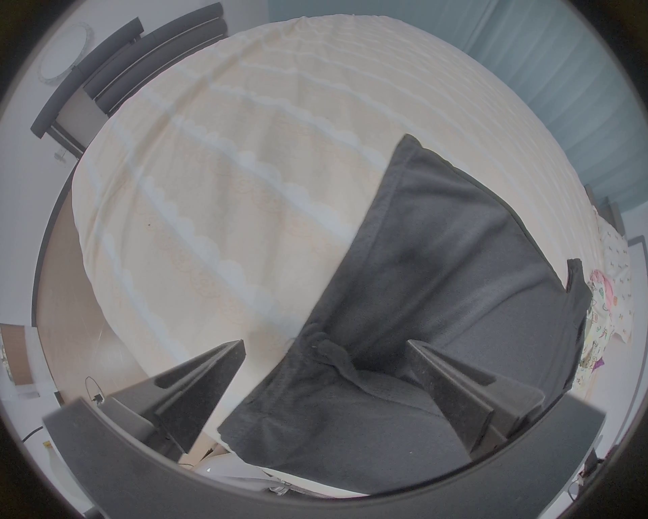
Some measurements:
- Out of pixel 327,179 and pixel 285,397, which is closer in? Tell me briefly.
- It's pixel 285,397.
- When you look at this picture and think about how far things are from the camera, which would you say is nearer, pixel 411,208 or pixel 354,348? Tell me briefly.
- Pretty sure it's pixel 354,348.
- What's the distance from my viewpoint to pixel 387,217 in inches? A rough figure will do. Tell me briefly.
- It's about 5 inches away.
